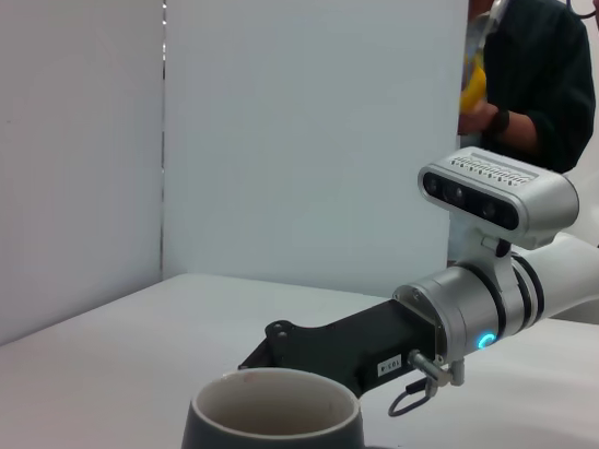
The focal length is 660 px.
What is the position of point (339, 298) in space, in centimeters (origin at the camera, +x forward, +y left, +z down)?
(87.6, -5.2, 9.8)

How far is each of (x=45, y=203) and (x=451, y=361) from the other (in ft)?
1.57

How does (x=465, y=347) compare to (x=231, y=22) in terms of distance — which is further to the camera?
(x=231, y=22)

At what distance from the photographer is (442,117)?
89.6 cm

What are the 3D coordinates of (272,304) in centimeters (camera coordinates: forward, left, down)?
(83.1, 3.3, 10.0)

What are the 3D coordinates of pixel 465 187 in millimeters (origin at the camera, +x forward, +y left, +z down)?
(424, -104, -24)

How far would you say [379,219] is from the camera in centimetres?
93.0

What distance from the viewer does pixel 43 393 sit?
1.747 feet

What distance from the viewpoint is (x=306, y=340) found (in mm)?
406

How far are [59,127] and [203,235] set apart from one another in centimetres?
31.3

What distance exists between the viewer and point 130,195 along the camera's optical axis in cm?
89.5

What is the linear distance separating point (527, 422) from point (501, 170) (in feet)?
0.70

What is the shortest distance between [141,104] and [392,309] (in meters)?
0.59

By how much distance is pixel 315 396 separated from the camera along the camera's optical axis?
33.4cm

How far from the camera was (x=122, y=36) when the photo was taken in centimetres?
84.8

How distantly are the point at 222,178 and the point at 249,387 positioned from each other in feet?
2.16

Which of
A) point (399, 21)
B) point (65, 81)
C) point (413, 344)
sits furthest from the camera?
point (399, 21)

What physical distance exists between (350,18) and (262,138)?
0.665 ft

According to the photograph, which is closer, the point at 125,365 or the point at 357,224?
the point at 125,365

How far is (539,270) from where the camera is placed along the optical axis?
46.3 cm

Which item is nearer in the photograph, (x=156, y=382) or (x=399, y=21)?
(x=156, y=382)

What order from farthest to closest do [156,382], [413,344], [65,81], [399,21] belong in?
[399,21]
[65,81]
[156,382]
[413,344]

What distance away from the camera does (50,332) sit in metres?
0.69
